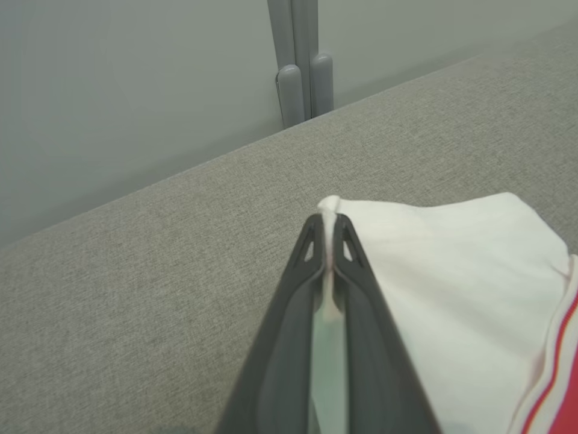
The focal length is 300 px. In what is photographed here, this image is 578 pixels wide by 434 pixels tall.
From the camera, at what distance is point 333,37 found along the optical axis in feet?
1.50

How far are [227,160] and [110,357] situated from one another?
0.461 ft

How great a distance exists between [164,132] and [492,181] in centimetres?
44.6

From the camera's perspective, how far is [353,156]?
0.677 ft

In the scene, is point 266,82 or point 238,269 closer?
point 238,269

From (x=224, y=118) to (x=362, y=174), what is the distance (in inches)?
14.11

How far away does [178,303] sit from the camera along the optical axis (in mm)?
168

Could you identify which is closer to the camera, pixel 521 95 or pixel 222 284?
pixel 222 284

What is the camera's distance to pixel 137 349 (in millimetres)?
159

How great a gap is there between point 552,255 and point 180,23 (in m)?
0.44

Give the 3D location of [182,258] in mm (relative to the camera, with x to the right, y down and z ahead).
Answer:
(-63, 24, 183)

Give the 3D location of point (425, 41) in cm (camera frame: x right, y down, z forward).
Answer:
(26.6, -34.4, 53.2)

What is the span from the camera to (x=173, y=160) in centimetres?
50.9

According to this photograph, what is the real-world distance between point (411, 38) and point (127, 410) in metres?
0.64

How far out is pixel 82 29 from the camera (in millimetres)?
326

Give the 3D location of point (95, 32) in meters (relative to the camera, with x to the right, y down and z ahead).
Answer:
(-0.216, -0.206, 0.333)

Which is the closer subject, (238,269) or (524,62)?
(238,269)

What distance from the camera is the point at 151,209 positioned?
0.21m

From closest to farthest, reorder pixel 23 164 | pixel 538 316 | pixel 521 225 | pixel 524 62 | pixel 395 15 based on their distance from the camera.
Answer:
pixel 538 316 → pixel 521 225 → pixel 524 62 → pixel 23 164 → pixel 395 15

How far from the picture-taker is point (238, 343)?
0.499ft

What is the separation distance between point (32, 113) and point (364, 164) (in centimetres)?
41.3

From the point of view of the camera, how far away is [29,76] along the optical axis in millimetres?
339

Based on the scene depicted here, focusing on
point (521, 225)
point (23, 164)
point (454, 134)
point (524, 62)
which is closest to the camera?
point (521, 225)
